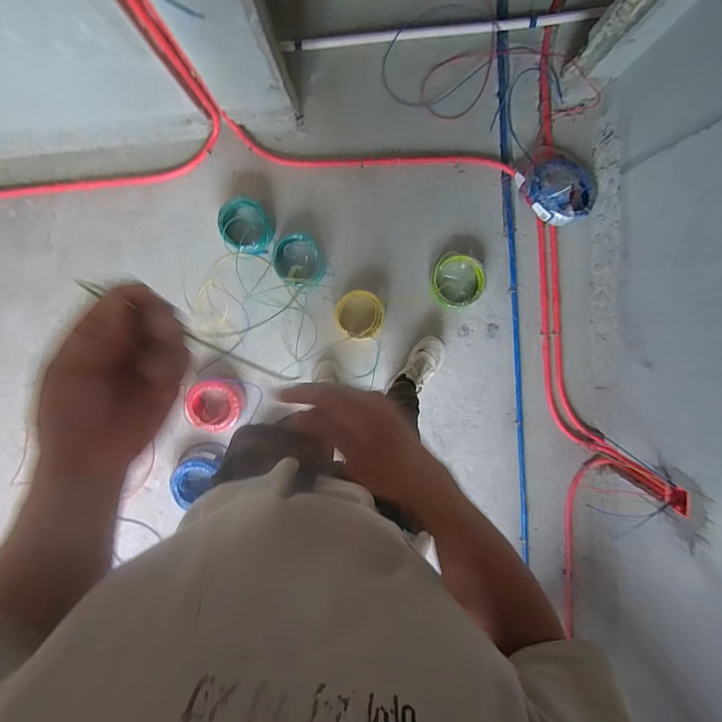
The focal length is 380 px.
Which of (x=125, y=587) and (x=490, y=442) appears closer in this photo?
(x=125, y=587)

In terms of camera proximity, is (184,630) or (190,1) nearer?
(184,630)

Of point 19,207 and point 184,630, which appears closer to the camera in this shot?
point 184,630

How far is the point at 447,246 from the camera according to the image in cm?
136.5

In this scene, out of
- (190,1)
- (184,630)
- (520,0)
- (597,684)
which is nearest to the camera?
(184,630)

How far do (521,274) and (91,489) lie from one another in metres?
1.38

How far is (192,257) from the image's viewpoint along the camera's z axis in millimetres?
1385

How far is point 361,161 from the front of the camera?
1.32 meters

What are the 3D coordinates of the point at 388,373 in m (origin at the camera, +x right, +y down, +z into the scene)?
(0.102, 0.048, 1.395)

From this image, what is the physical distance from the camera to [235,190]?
1.34 meters

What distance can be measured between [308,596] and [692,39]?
137.8cm

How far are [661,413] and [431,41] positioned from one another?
1340mm

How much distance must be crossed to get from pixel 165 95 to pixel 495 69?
1.05 meters

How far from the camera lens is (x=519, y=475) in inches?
56.95

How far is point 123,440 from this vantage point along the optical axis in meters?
0.28

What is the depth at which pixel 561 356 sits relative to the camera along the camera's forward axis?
1.39 metres

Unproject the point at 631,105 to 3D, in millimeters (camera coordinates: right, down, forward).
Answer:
(780, -735, 1101)

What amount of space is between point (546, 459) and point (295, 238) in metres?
1.25

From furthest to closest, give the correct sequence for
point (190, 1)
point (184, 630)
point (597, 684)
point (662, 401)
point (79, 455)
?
point (662, 401) > point (190, 1) > point (597, 684) > point (79, 455) > point (184, 630)

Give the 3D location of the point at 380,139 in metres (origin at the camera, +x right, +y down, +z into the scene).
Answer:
(0.069, -0.766, 1.333)

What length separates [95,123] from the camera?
1.19 metres

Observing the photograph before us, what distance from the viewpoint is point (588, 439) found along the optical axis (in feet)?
4.66

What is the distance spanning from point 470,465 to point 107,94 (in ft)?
5.37
